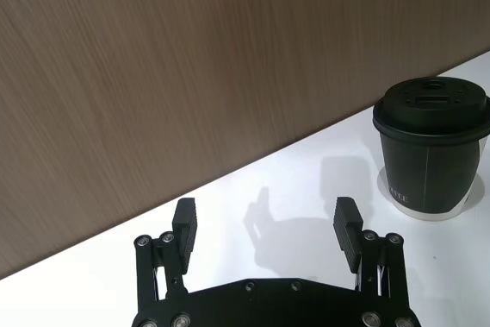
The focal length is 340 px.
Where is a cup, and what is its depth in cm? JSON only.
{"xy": [435, 147], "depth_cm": 24.2}
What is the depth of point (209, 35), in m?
0.346
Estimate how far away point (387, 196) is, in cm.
31.6
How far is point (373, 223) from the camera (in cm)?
29.1
